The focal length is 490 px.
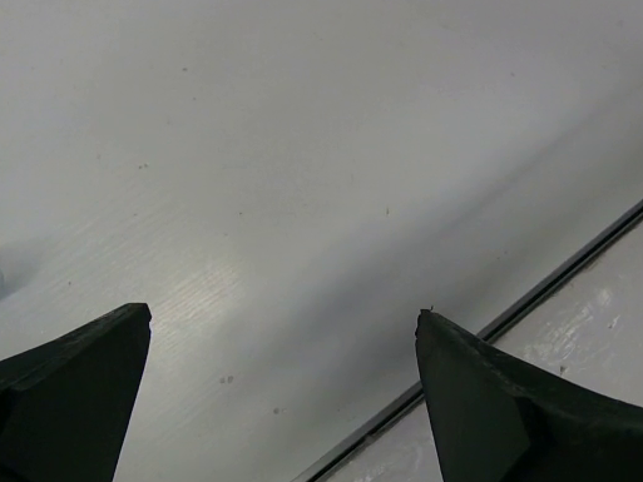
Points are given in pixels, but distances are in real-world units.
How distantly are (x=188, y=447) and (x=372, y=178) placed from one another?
228 millimetres

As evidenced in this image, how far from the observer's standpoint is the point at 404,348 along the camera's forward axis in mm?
351

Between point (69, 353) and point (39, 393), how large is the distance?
0.014m

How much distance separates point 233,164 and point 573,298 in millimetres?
265

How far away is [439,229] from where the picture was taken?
0.363 m

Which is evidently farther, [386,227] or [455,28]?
[455,28]

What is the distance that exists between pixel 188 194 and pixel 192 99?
6.9 cm

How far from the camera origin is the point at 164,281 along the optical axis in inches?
13.19

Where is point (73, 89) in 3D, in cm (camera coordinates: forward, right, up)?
(34.3, -17.5, 10.7)

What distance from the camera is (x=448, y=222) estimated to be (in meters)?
0.365

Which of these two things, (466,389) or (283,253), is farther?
(283,253)

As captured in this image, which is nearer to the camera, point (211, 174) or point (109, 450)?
point (109, 450)

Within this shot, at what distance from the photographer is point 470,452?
100 mm

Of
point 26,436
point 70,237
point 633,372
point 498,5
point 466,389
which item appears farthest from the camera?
point 498,5

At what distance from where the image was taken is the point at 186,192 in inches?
13.54

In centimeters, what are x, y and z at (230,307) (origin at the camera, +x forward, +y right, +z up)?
(33.8, -6.4, -4.6)

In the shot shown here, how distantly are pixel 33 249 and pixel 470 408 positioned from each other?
1.057 feet

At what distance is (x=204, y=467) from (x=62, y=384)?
26.4 cm

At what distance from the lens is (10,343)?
0.317 meters

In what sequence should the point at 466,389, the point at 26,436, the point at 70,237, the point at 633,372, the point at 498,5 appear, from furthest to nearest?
the point at 498,5 > the point at 633,372 > the point at 70,237 > the point at 466,389 > the point at 26,436

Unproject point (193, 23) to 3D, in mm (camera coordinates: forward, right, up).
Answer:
(359, -93, 158)

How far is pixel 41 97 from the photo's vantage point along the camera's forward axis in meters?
0.339

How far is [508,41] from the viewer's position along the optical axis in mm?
387
